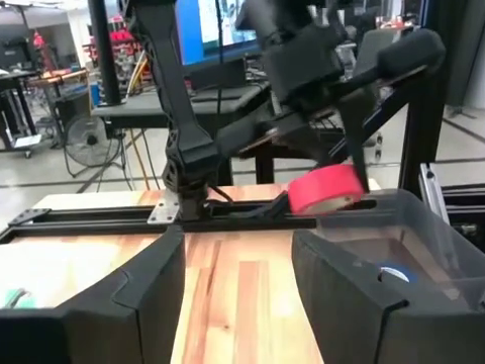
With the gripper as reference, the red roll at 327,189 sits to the right.
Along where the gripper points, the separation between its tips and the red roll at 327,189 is 0.169 m.
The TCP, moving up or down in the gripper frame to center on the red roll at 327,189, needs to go 0.045 m down.
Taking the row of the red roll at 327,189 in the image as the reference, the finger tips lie below it.
